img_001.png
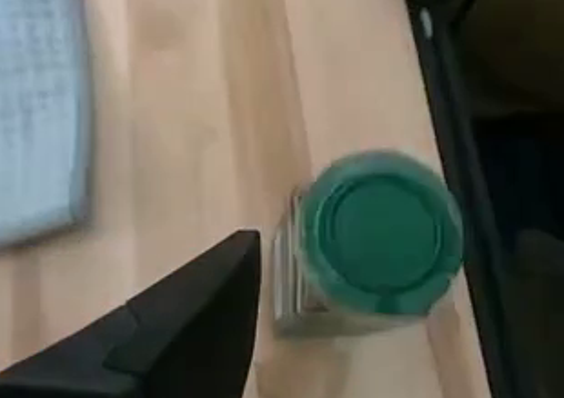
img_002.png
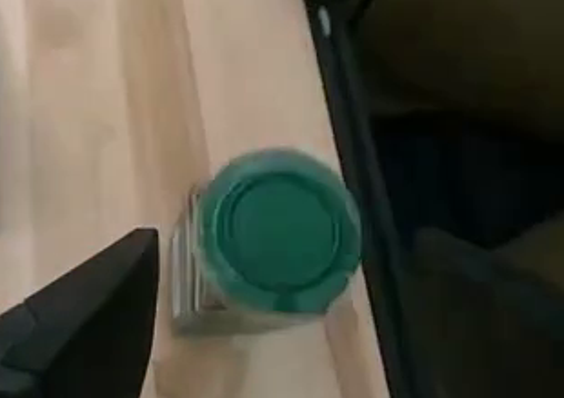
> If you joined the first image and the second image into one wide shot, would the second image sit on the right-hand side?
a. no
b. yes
b.
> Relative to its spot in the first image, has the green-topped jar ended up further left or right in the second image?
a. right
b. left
b.
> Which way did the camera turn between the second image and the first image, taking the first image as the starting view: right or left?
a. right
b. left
a.
